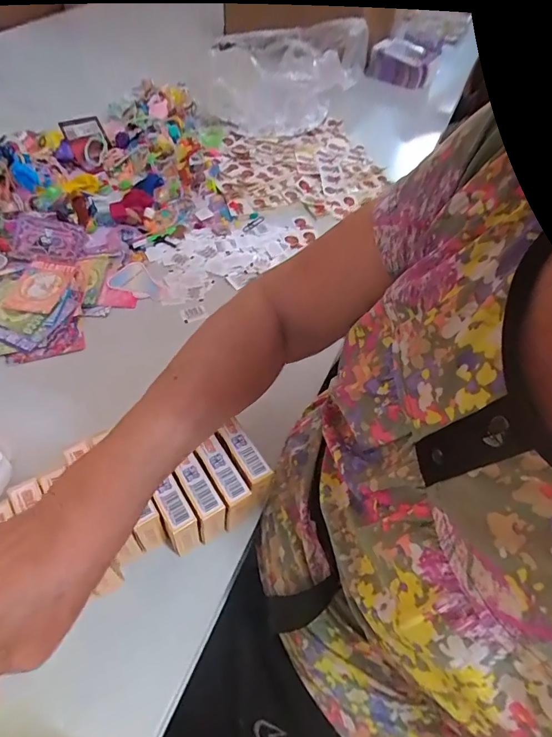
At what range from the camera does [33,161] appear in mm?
643

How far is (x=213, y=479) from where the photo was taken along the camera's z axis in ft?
1.120

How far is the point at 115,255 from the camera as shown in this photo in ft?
1.897

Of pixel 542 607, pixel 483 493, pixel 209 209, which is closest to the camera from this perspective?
pixel 542 607

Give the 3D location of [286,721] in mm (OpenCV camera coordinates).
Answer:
(10, 323, 384)

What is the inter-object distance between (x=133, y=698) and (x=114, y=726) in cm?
1.9

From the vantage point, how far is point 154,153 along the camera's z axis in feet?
2.358

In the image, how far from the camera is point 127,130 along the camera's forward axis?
0.774m

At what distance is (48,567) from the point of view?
0.206m

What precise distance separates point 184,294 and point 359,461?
349 mm

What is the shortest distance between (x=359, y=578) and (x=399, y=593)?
37 millimetres

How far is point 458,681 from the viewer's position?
0.204 meters

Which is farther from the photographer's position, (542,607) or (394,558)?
(394,558)

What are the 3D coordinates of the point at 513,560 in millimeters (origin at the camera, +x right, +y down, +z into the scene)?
(100, 81, 177)

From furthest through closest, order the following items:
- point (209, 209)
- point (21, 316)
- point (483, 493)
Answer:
point (209, 209) > point (21, 316) > point (483, 493)

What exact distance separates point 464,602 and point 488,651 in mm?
20

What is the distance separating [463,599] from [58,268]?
1.799 ft

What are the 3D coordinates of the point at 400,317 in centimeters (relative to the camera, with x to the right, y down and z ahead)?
(7.4, -3.0, 25.0)

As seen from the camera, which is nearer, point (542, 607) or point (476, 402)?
point (542, 607)

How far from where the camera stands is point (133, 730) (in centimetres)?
31.6

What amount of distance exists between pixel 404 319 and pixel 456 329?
38mm

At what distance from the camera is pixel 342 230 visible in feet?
1.021
